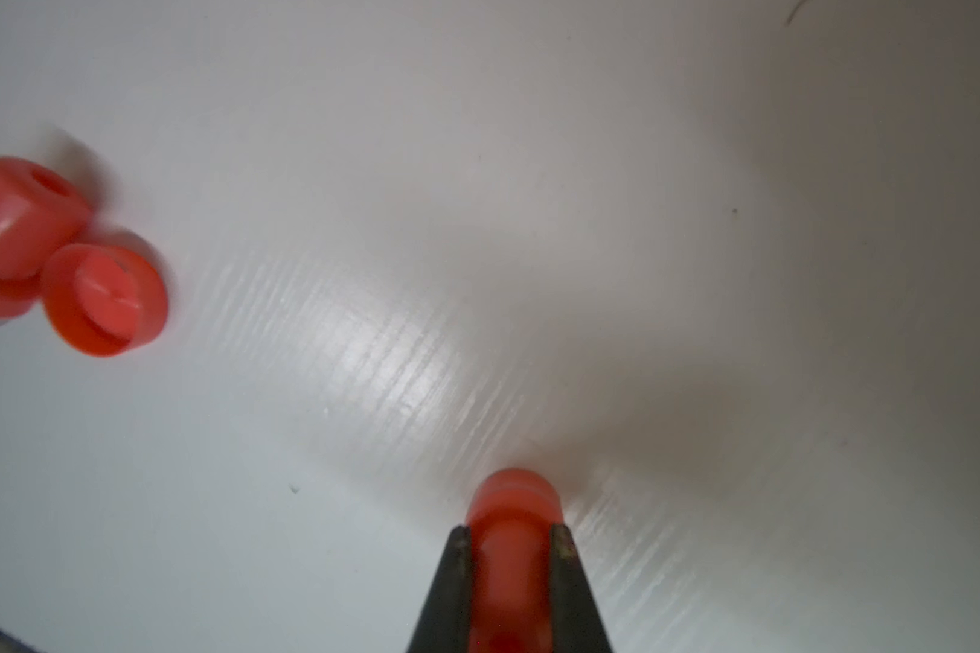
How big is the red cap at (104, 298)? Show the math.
Real size ~ 2.5 cm
Opposite edges: (104, 245), (104, 356)
Size in the image = 356 - 245 = 111 px
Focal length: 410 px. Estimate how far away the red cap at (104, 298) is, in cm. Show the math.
Depth = focal length * real size / size in the image = 410 * 2.5 / 111 = 9.2 cm
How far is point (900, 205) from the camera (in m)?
0.09
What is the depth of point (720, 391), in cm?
10.2
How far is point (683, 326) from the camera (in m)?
0.10
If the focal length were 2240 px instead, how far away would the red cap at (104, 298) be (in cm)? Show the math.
Depth = focal length * real size / size in the image = 2240 * 2.5 / 111 = 50.5 cm
